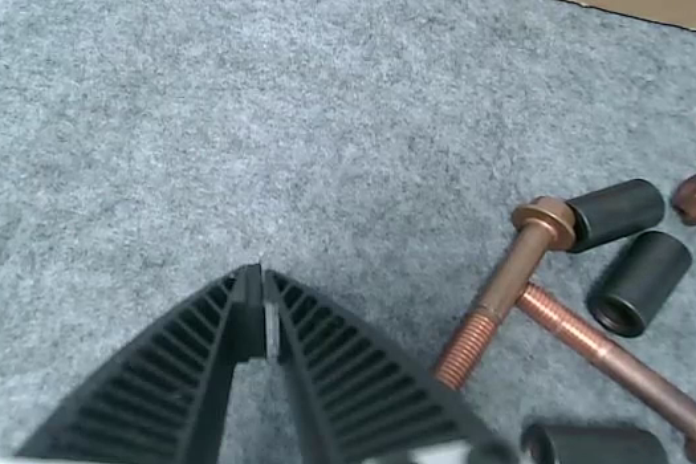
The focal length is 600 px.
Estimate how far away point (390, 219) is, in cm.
20.0
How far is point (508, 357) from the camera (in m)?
0.186
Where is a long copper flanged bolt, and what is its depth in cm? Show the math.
Position in the image: (544, 223)
Edge pixels: (436, 364), (564, 202)
Apparent span = √((564 − 436)² + (364 − 202)²) = 206 px
Real span ≈ 6.8 cm
Distance = focal length × real span / apparent span = 600 × 6.8 / 206 = 19.8 cm
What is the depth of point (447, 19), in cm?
24.7
